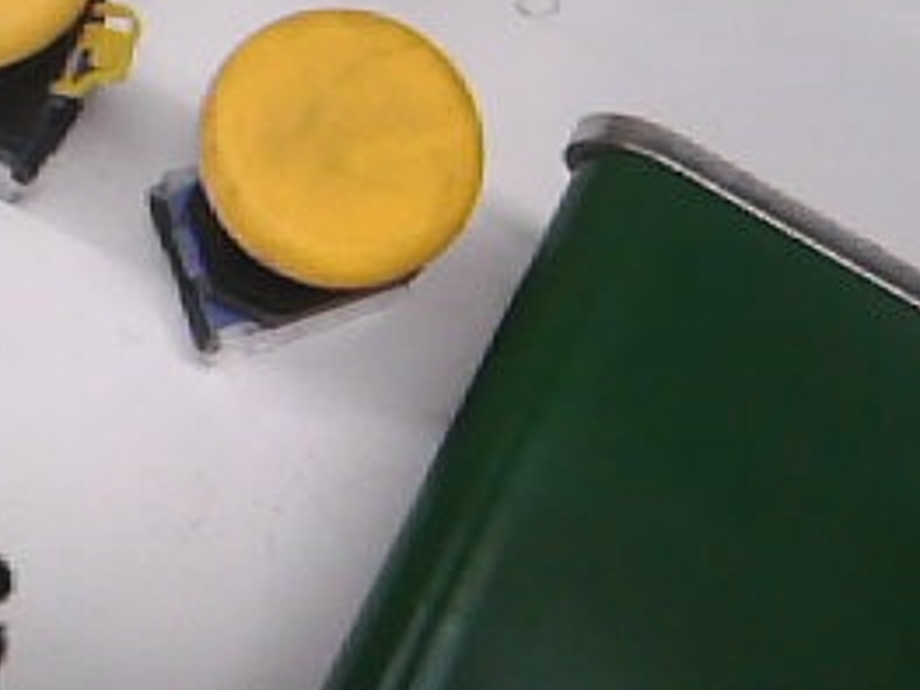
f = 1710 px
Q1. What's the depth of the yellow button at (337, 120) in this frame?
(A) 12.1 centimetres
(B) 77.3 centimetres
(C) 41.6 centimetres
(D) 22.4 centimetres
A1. D

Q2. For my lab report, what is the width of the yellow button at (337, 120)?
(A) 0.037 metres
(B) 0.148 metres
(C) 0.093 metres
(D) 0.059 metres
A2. A

